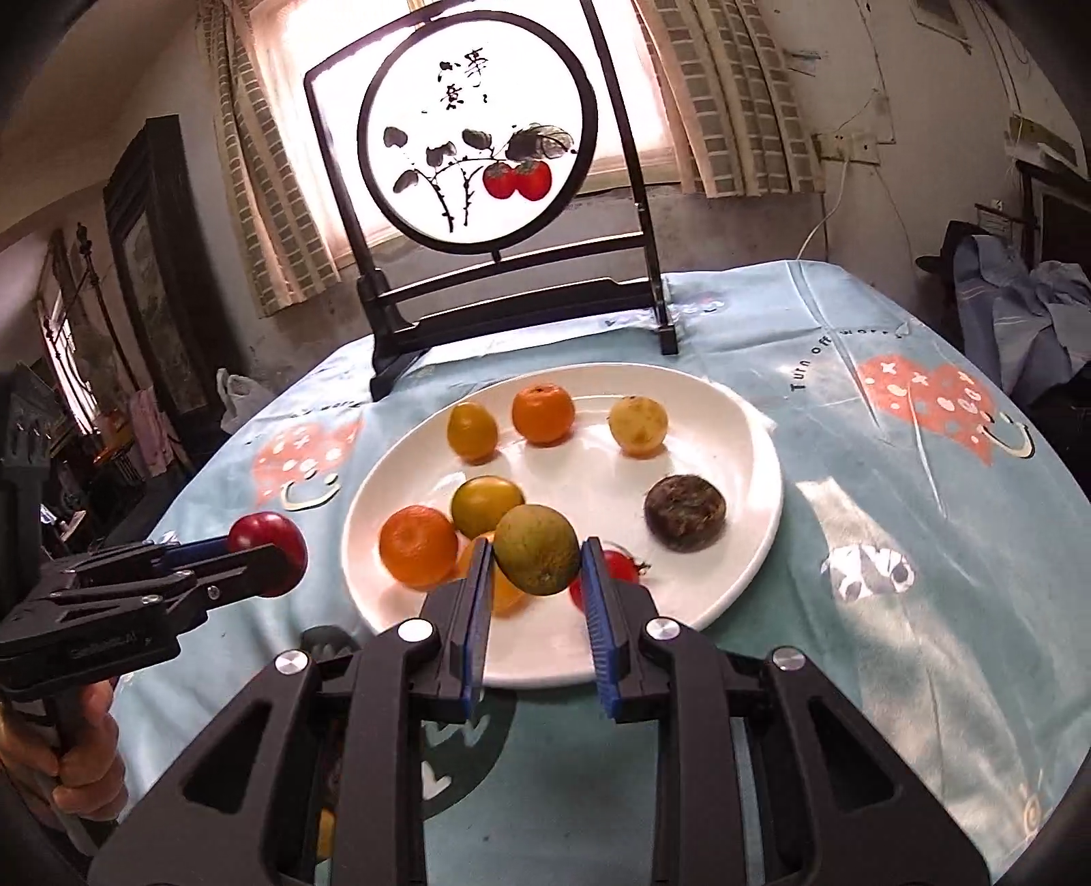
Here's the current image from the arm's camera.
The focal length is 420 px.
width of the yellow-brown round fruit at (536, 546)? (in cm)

About 2.4 centimetres.

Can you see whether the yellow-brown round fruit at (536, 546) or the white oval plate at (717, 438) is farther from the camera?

The white oval plate.

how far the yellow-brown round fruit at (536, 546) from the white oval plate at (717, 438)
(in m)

About 0.179 metres.

